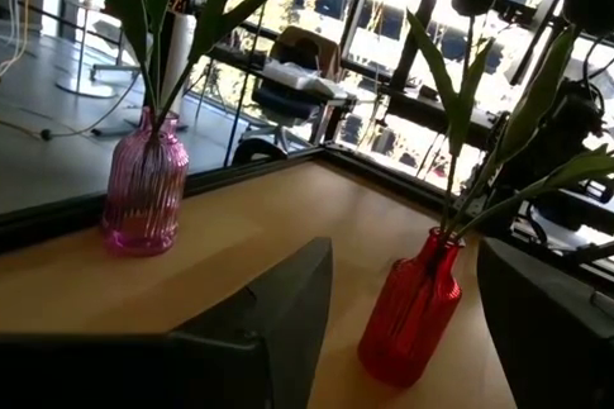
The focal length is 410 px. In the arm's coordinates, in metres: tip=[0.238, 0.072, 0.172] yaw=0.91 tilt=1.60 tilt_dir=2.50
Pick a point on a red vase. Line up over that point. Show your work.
Red vase: pixel (410, 314)
Spot straight below the gripper: below the image
Error right in the image ≈ 0.067 m
Error up in the image ≈ 0.175 m
Image right, in the arm's axes = (cos(yaw), sin(yaw)) = (cos(0.91), sin(0.91)) = (0.614, 0.790)
Image up, in the arm's axes = (-sin(yaw), cos(yaw)) = (-0.790, 0.614)
Move = error right × image right + error up × image up = 0.067 × (0.614, 0.790) + 0.175 × (-0.790, 0.614) = (-0.097, 0.160) m
Target = tip + move = (0.238, 0.072) + (-0.097, 0.160) = (0.141, 0.232) m
Length of the move = √((-0.097)² + 0.160²) = 0.187 m
Lined up already (within 0.02 m)? 0.187 ≥ 0.02, so no
